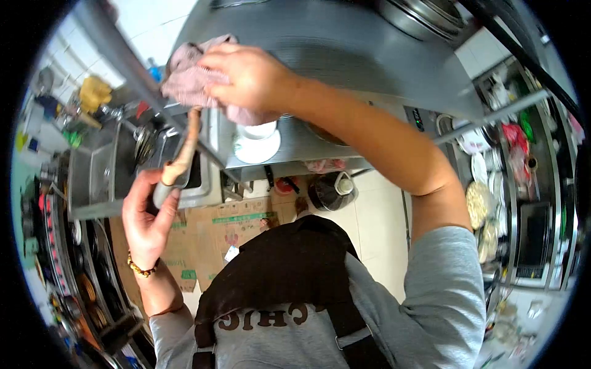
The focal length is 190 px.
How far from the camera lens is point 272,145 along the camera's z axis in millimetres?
590

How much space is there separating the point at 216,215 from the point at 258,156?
0.93 metres

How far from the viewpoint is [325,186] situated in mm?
1103

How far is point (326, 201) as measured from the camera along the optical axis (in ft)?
3.71

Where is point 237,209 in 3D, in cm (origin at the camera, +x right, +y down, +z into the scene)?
(-46.1, 16.5, 132.2)

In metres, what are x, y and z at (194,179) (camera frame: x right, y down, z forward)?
(-0.390, -0.026, 0.617)

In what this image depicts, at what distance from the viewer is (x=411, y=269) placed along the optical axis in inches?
6.52

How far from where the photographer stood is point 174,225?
1.23 meters

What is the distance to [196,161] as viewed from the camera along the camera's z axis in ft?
2.06

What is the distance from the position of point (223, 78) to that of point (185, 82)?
0.05m

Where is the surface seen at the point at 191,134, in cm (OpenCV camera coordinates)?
(-9.5, -4.5, 14.0)

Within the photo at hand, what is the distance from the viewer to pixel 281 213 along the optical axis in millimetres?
1391

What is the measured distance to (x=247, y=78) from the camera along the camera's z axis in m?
0.16

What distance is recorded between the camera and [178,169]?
14.8 centimetres

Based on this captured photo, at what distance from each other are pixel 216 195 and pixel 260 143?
240 millimetres
